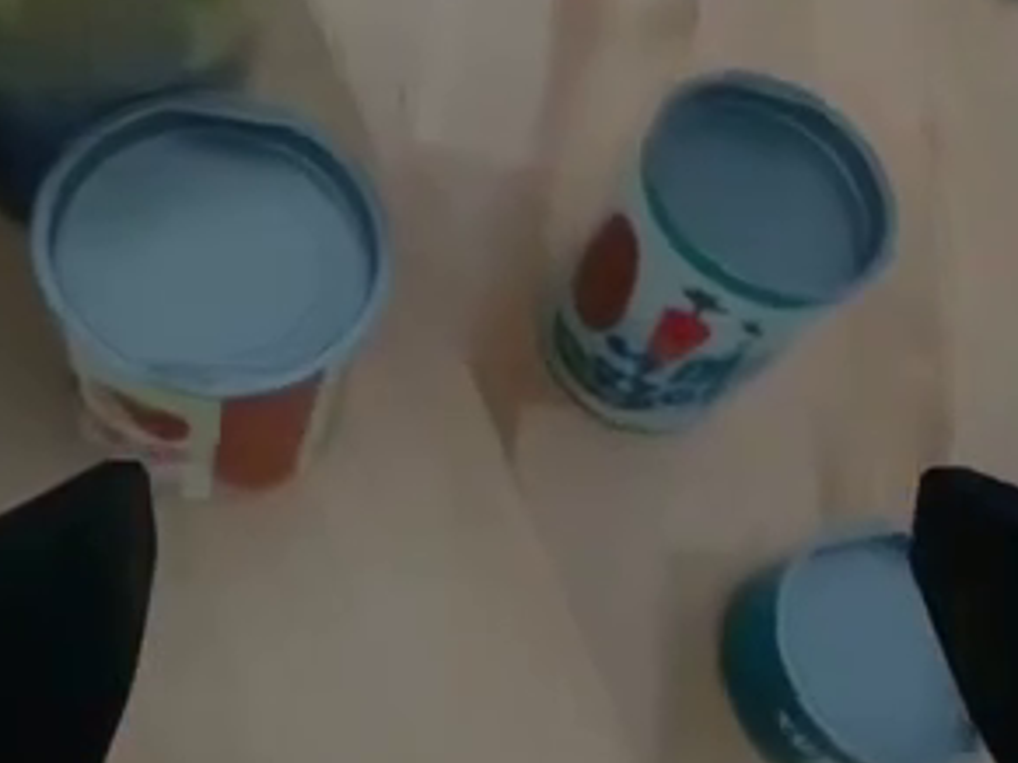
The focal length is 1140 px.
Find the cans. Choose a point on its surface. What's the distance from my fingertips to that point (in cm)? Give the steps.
Where the fingertips would meet: at (557, 528), depth ≈ 11.0 cm
Cans: at (211, 264), depth ≈ 20.7 cm
Ahead = object depth − fingertip depth = 20.7 − 11.0 = 9.7 cm
Right of the fingertips ≈ -5.4 cm
Down from the fingertips ≈ -3.1 cm
Distance = √(ahead² + right² + down²) = √(9.7² + (-5.4)² + (-3.1)²) = 11.5 cm
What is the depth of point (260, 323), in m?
0.204
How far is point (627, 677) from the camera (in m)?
0.290
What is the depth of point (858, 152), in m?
0.279
